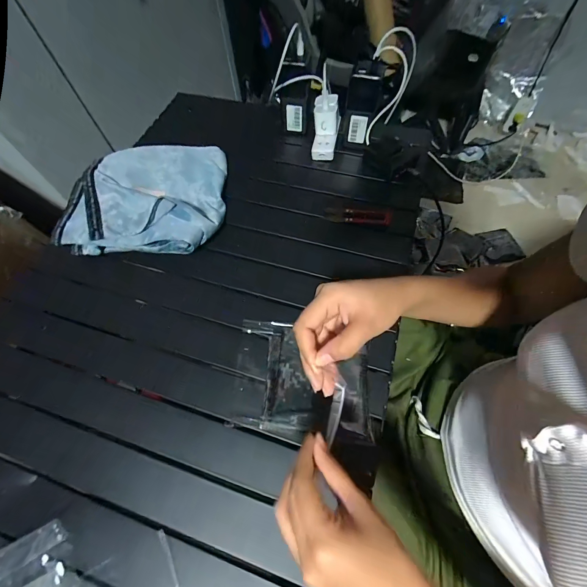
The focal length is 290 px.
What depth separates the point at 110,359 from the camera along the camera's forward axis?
1.345 feet

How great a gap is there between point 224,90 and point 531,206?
123.3 centimetres

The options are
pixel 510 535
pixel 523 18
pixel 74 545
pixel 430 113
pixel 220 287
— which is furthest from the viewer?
pixel 430 113

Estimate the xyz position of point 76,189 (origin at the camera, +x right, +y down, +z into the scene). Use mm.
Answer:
(-369, -177, 497)

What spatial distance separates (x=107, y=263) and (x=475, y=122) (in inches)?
58.25

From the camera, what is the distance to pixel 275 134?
595 mm

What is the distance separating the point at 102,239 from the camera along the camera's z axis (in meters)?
0.453

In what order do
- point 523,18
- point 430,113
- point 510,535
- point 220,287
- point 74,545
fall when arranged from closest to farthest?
point 510,535
point 74,545
point 220,287
point 523,18
point 430,113

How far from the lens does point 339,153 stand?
0.582 metres

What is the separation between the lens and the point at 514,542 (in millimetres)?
275

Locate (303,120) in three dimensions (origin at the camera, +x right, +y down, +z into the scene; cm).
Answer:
(2.0, -34.3, 57.7)

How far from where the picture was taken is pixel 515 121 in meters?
1.129

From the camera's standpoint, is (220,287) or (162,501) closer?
(162,501)

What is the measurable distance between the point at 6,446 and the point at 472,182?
1.400 metres

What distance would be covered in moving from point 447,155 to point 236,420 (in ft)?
4.220

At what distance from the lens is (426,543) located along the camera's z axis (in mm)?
347

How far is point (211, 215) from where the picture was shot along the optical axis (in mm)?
483

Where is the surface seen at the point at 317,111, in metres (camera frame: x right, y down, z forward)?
(0.045, -0.335, 0.538)

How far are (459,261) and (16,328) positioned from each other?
106.7cm

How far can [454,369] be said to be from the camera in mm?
460

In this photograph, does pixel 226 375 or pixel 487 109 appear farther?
pixel 487 109

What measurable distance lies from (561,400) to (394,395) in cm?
25.4

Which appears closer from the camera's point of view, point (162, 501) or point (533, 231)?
point (162, 501)
